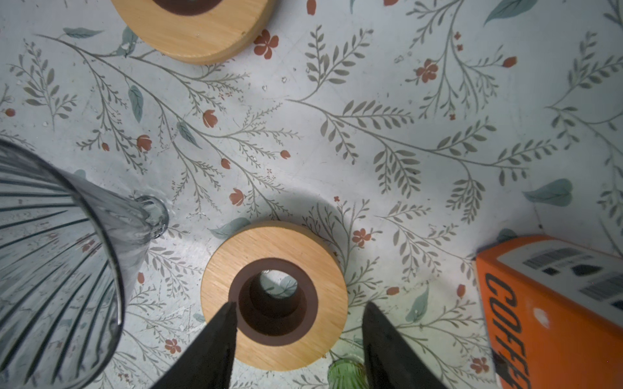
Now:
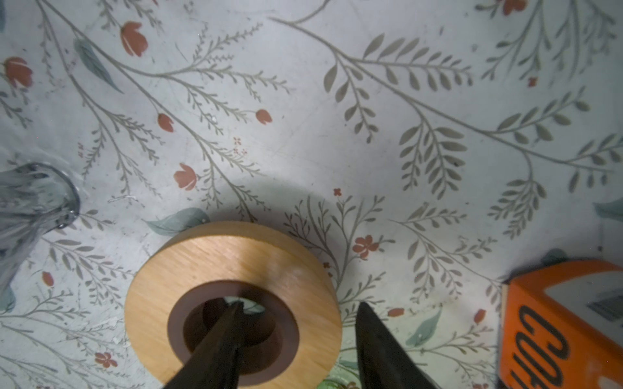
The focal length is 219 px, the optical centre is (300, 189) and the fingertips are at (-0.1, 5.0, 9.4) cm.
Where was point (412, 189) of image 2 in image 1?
[387, 193]
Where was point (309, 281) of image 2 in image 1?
[323, 256]
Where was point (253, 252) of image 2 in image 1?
[284, 237]
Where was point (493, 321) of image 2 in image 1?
[473, 294]
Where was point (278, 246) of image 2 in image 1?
[300, 232]
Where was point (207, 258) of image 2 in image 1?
[254, 243]
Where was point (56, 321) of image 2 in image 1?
[142, 312]
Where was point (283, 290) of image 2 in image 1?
[305, 264]
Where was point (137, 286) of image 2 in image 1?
[210, 266]
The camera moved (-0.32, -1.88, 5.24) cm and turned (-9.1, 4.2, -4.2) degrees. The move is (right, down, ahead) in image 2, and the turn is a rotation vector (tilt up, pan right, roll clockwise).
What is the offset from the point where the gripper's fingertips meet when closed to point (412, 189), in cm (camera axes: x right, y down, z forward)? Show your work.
In image 1: (387, 193)
Lens distortion: small
With the camera's turn undone = (387, 193) rotated by (9.1, -4.2, 4.2) degrees = (370, 164)
Shift in x = 370 - 412 = -42 px
Pixels from centre = 370 - 300 = 70 px
Depth = (focal length × move right - pixels from centre × move ahead) / shift = (219 × (-0.32) - 70 × 5.24) / (-42) = (-70.08 - 366.8) / (-42) = -436.88 / (-42) = 10.4 cm
Right of the camera = (x - centre x) × depth / focal length = (412 - 300) × 10.4 / 219 = 5.3 cm
Down from the camera = (y - centre y) × depth / focal length = (189 - 189) × 10.4 / 219 = 0.0 cm
From the fingertips = (right, down, depth) - fingertips = (5.3, 0.0, 10.4) - (-0.1, 5.0, 9.4) = (5.4, -5.0, 1.0) cm
Would closing now pinch that exact spot? no
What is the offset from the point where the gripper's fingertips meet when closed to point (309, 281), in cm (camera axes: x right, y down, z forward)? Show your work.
In image 1: (323, 256)
Lens distortion: small
With the camera's turn undone = (323, 256) rotated by (9.1, -4.2, 4.2) degrees = (303, 220)
Shift in y = 220 - 281 = -61 px
Pixels from centre = 220 - 189 = 31 px
Depth = (focal length × move down - pixels from centre × move ahead) / shift = (219 × (-1.88) - 31 × 5.24) / (-61) = (-411.72 - 162.44) / (-61) = -574.16 / (-61) = 9.4 cm
Right of the camera ≈ 0.4 cm
Down from the camera ≈ 3.7 cm
From the fingertips = (right, down, depth) - fingertips = (0.4, 3.7, 9.4) - (-0.1, 5.0, 9.4) = (0.5, -1.3, 0.0) cm
Would closing now pinch that exact spot? maybe
